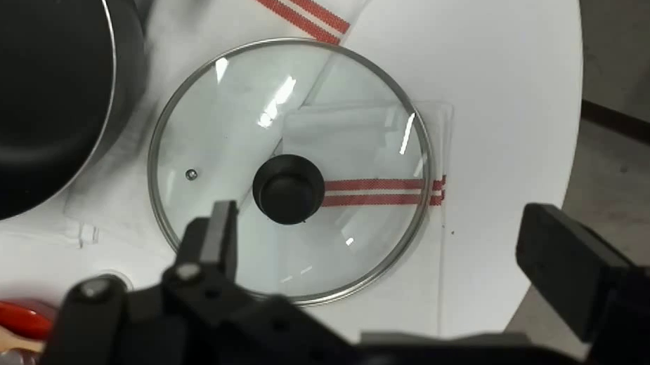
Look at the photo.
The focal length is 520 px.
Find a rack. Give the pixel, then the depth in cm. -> Rack not visible
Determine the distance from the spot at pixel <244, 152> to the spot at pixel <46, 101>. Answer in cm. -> ~18 cm
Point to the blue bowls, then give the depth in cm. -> Not found
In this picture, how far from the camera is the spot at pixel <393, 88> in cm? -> ~44 cm
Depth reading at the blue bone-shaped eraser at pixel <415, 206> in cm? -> No blue bone-shaped eraser in view
